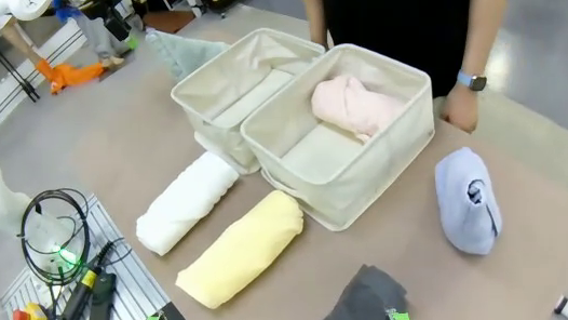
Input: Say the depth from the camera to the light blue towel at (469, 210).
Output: 42.5 centimetres
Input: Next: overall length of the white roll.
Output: 21.4 centimetres
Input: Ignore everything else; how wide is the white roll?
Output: 8.7 centimetres
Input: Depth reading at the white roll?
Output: 71.7 centimetres
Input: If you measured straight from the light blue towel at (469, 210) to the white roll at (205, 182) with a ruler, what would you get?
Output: 46.6 centimetres
